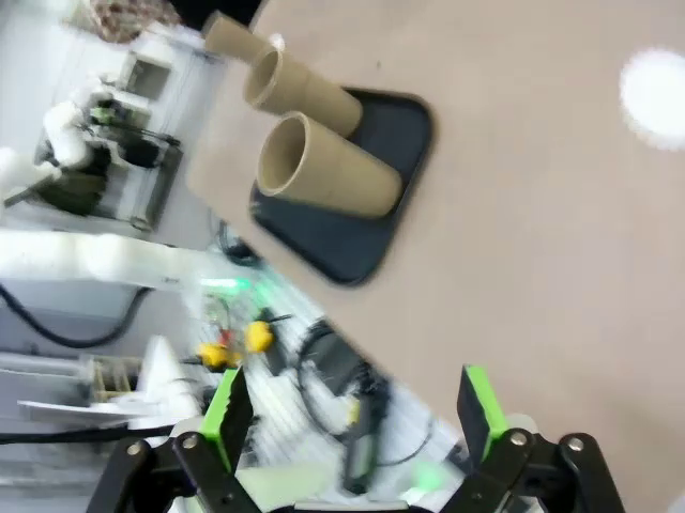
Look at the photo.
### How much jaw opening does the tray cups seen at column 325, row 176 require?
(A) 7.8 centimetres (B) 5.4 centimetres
A

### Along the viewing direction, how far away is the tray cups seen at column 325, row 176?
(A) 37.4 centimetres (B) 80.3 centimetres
A

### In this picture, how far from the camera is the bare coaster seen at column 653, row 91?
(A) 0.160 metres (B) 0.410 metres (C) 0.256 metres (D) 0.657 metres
C

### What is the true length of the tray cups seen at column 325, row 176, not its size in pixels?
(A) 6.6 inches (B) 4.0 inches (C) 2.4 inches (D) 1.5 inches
A

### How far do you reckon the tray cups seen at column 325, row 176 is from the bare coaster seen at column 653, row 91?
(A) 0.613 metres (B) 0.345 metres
B

